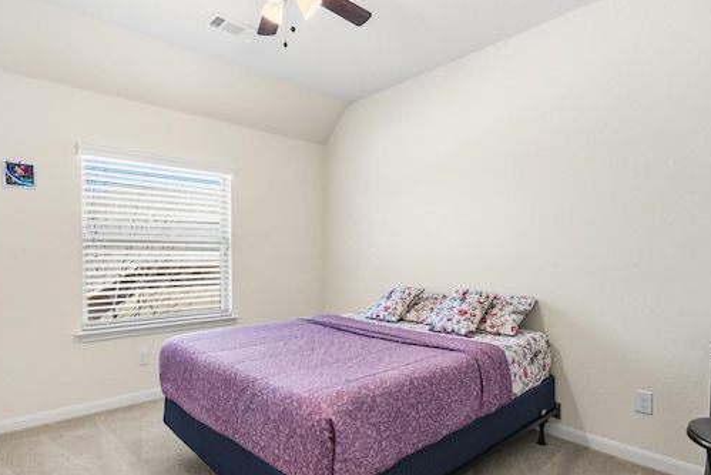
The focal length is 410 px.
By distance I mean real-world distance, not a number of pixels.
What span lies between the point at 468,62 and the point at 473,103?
1.12ft

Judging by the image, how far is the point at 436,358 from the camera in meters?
2.15

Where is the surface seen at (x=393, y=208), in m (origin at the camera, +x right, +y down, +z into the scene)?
(0.36, -0.27, 3.93)

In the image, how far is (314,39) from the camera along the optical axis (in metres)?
3.08

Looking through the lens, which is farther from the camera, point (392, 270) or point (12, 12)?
point (392, 270)

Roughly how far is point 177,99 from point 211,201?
3.03ft

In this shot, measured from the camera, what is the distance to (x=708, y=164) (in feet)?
7.44

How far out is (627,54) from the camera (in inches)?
101

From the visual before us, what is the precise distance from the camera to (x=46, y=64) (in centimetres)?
287

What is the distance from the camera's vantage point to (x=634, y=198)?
98.5 inches

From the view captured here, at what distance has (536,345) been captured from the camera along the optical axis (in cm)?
265

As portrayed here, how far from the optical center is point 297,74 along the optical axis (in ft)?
12.0

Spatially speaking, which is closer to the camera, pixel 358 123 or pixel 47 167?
pixel 47 167

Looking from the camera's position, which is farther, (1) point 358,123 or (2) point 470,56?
(1) point 358,123

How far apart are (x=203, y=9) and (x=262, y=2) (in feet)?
1.32

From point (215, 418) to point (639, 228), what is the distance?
2588 millimetres

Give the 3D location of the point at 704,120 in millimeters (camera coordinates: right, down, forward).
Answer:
(1880, -626, 2292)

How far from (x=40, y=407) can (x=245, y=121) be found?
2.88 meters

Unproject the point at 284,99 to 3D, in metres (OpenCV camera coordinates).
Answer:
(-0.69, -1.32, 3.96)

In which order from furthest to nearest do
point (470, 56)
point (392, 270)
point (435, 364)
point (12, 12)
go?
point (392, 270) > point (470, 56) > point (12, 12) > point (435, 364)

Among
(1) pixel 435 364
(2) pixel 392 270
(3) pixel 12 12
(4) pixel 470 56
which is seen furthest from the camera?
(2) pixel 392 270

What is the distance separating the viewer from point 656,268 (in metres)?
2.41

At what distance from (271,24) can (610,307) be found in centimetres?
260
